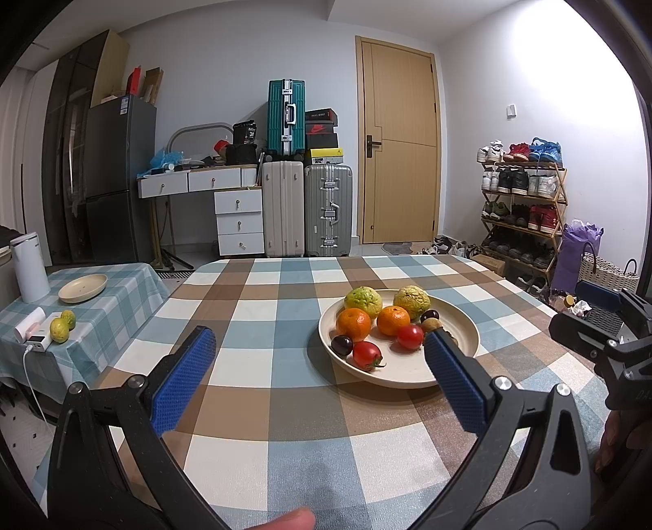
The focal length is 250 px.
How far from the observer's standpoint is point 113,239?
1.515m

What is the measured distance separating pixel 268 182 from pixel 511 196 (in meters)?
1.808

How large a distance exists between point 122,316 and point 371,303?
688 mm

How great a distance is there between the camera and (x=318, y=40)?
5.989 ft

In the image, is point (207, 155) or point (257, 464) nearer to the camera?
point (257, 464)

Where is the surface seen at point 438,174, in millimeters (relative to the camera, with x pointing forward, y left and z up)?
(2480, -1330, 911)

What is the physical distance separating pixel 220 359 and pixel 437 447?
23.8 cm

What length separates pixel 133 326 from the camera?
0.594 m

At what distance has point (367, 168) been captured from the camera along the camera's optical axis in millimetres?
2324

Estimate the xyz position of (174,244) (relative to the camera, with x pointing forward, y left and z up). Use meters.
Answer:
(2.070, 1.354, 0.103)

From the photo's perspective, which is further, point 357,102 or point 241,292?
point 357,102

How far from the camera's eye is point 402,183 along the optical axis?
2.440 metres

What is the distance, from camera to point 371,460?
140 mm

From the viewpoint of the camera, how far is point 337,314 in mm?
330

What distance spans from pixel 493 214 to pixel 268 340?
1863 mm

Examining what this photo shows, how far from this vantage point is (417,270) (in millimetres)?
530

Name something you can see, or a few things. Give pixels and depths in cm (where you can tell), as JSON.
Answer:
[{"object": "side table", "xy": [102, 318]}, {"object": "white kettle", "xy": [29, 267]}, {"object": "small cream plate", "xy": [82, 287]}, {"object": "shoe rack", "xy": [522, 212], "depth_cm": 130.7}]

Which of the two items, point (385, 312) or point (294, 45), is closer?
point (385, 312)
